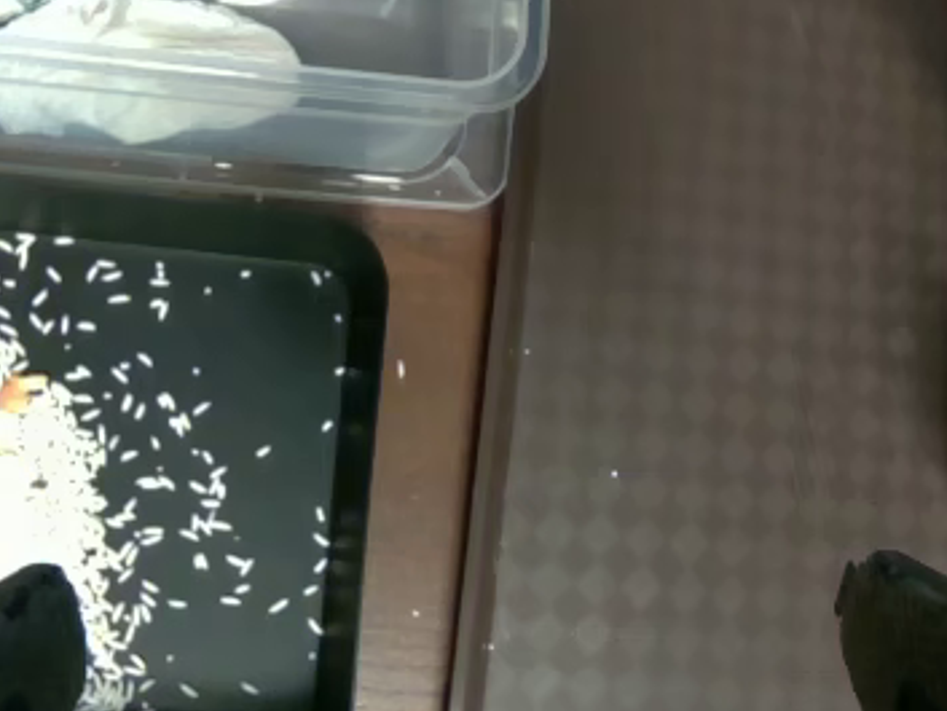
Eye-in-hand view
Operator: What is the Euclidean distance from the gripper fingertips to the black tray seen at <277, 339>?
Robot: Estimated at 229 millimetres.
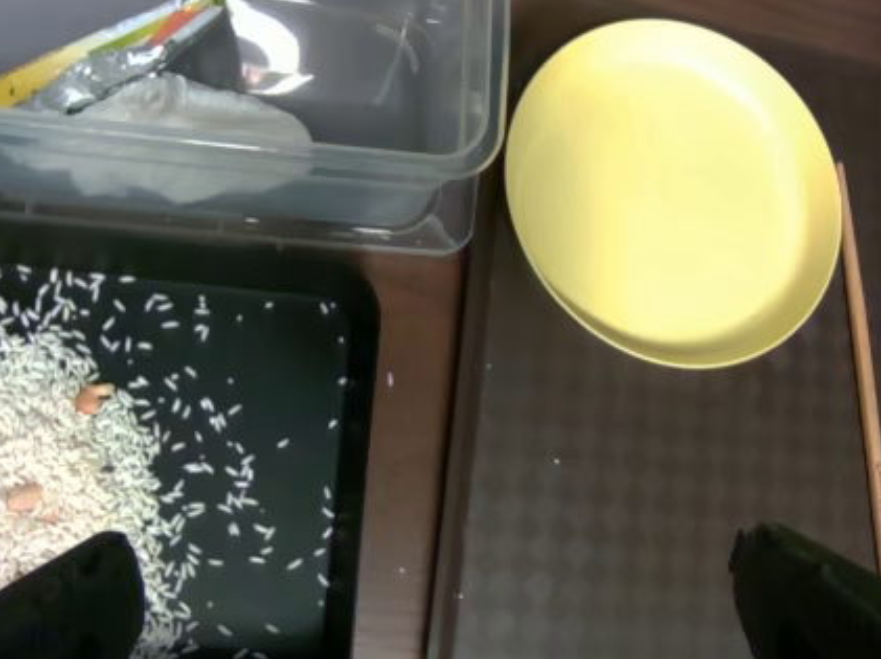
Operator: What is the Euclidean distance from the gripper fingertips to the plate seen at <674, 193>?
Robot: Estimated at 316 millimetres.
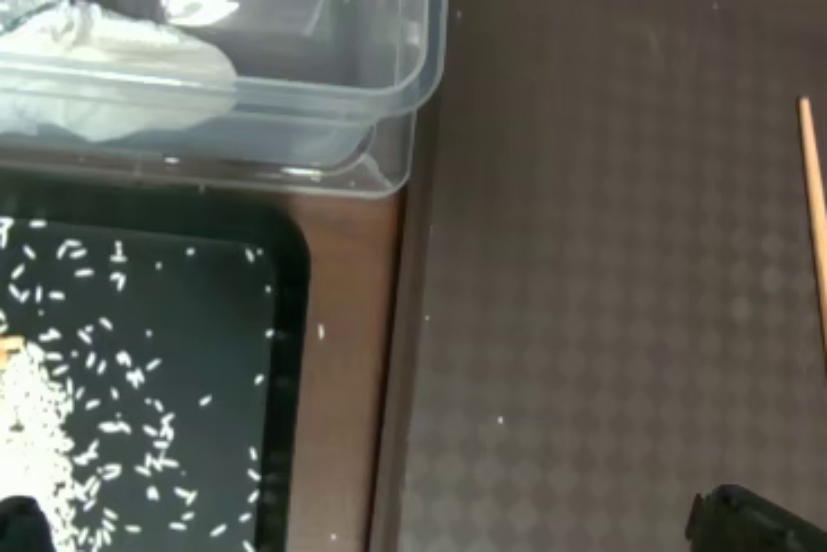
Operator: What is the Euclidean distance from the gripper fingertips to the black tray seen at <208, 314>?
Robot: Estimated at 228 millimetres.
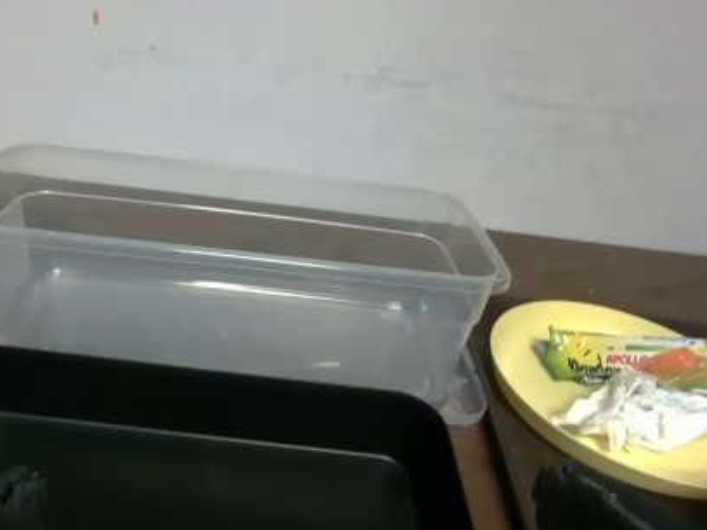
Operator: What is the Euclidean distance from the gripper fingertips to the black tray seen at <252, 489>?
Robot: Estimated at 207 millimetres.
